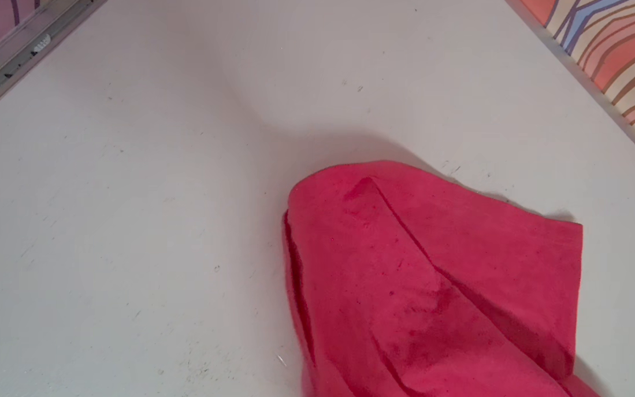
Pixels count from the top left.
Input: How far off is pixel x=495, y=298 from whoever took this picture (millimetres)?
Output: About 296 mm.
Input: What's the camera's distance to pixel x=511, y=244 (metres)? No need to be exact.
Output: About 0.32 m.
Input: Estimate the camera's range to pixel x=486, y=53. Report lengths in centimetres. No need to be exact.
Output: About 38 cm.
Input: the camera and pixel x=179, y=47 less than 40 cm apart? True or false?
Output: True.
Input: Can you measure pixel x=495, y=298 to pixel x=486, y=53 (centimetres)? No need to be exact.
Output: About 22 cm.
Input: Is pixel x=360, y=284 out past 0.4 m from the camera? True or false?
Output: False.
